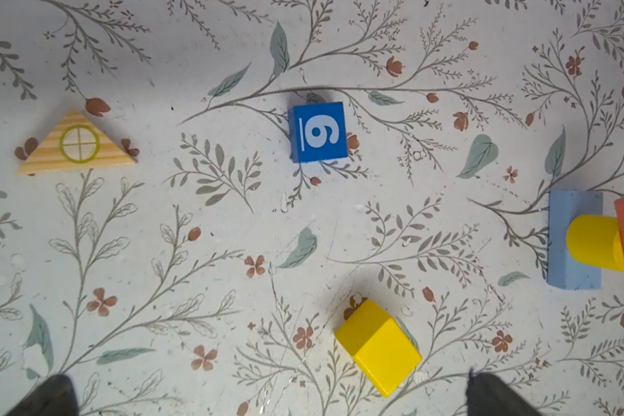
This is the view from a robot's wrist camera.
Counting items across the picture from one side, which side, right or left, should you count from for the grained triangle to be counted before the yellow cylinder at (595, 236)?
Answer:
left
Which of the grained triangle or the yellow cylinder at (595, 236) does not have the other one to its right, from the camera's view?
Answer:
the yellow cylinder
